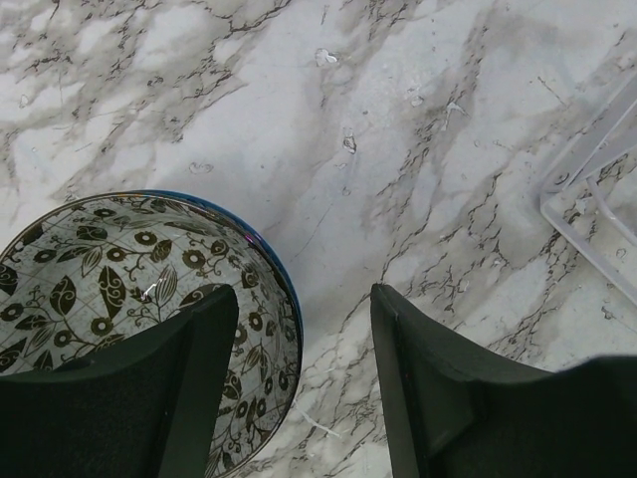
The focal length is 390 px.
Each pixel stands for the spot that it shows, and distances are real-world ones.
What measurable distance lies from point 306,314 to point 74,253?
115 millimetres

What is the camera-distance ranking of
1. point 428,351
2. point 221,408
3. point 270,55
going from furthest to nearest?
point 270,55, point 221,408, point 428,351

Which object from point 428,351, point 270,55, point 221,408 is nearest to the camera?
point 428,351

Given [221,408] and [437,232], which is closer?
[221,408]

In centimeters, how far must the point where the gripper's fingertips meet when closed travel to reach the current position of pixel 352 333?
8.0

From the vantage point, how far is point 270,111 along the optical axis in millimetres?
201

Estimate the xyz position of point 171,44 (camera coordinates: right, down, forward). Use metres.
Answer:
(-0.076, -0.101, 0.195)

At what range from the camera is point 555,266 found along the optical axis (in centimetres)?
21.9

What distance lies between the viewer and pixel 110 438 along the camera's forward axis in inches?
2.40

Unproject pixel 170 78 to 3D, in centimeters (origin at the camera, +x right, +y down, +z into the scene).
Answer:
(-7.7, -8.4, 19.7)

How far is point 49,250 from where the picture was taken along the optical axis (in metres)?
0.145

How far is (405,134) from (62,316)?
184mm

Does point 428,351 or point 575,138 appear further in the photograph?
point 575,138

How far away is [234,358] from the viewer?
0.611 feet

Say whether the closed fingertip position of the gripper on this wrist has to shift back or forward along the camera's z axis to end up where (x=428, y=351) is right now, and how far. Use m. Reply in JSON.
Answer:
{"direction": "back", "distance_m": 0.066}

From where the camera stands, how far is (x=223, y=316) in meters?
0.125

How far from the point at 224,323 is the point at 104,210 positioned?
0.061m

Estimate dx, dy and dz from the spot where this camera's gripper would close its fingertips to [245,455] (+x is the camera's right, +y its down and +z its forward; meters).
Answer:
(-0.023, 0.064, 0.001)

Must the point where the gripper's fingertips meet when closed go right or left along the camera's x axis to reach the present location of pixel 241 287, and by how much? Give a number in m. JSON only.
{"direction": "left", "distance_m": 0.030}

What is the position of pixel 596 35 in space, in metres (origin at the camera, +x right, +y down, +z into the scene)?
(0.144, -0.110, 0.203)

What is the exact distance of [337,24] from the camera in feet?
0.646

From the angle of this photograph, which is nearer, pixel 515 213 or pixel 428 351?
pixel 428 351

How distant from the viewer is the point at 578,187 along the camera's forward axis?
0.213 m

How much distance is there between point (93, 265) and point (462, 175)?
7.34 inches

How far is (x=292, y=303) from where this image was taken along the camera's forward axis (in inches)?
5.61

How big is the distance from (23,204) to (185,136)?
93 millimetres
